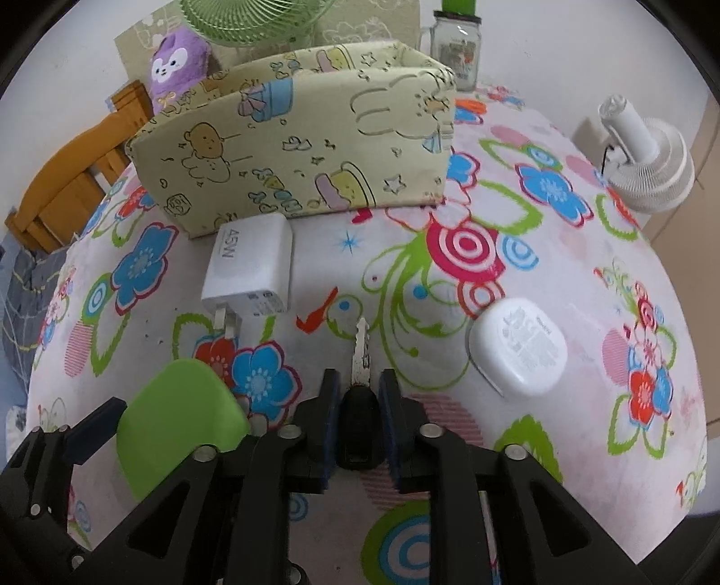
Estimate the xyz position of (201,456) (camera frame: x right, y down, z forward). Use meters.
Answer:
(-0.046, 0.044, 0.064)

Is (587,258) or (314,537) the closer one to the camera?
(314,537)

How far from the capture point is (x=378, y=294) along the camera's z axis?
0.151m

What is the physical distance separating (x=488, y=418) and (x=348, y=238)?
131 mm

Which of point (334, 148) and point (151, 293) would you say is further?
point (151, 293)

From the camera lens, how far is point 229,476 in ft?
0.210

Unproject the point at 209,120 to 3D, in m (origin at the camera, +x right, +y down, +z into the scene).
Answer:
(-0.076, -0.095, 0.102)

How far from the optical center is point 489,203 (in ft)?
0.588

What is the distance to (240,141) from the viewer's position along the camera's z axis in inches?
4.64

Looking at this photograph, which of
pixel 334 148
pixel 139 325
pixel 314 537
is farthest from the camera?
pixel 139 325

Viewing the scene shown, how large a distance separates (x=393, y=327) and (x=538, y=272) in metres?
0.103

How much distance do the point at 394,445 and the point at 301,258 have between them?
126 millimetres

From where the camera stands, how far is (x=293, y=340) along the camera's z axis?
142mm

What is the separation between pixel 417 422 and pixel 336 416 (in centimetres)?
3.0

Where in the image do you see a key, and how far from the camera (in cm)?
(361,355), 13.2 cm

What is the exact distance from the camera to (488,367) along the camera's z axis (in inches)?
4.52

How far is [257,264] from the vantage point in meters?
0.136

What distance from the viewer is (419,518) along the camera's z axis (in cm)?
9.5
